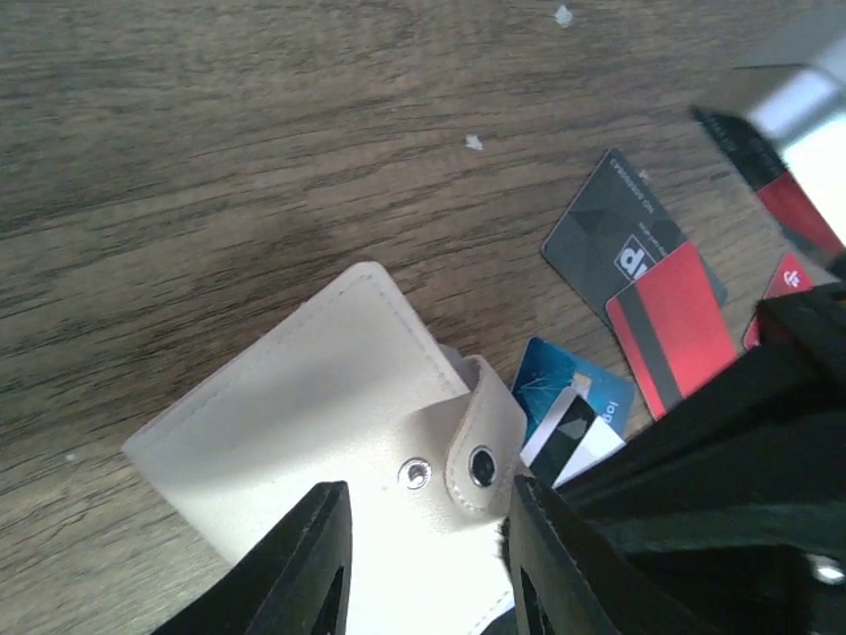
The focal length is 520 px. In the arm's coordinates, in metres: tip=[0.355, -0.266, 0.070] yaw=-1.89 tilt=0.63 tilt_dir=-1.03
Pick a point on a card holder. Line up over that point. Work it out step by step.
Card holder: pixel (348, 393)
Spot straight below the gripper: (364, 464)
Error right in the image ≈ -0.005 m
Error up in the image ≈ 0.018 m
Image right, in the arm's axes = (cos(yaw), sin(yaw)) = (cos(-1.89), sin(-1.89)) = (-0.314, -0.949)
Image up, in the arm's axes = (-sin(yaw), cos(yaw)) = (0.949, -0.314)
Move = error right · image right + error up · image up = -0.005 · (-0.314, -0.949) + 0.018 · (0.949, -0.314) = (0.019, -0.001) m
Goal = tip + move = (0.355, -0.266) + (0.019, -0.001) = (0.374, -0.267) m
Distance to move = √(0.019² + (-0.001)²) = 0.019 m
Lined up before the move (within 0.02 m)? 0.019 < 0.02, so yes
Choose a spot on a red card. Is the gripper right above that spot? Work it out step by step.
Red card: pixel (670, 330)
Spot straight below the gripper: (364, 464)
Error right in the image ≈ 0.133 m
Error up in the image ≈ 0.033 m
Image right, in the arm's axes = (cos(yaw), sin(yaw)) = (cos(-1.89), sin(-1.89)) = (-0.314, -0.949)
Image up, in the arm's axes = (-sin(yaw), cos(yaw)) = (0.949, -0.314)
Move = error right · image right + error up · image up = 0.133 · (-0.314, -0.949) + 0.033 · (0.949, -0.314) = (-0.010, -0.137) m
Goal = tip + move = (0.355, -0.266) + (-0.010, -0.137) = (0.345, -0.403) m
Distance to move = √((-0.010)² + (-0.137)²) = 0.137 m
Lined up (within 0.02 m)? 0.137 ≥ 0.02, so no
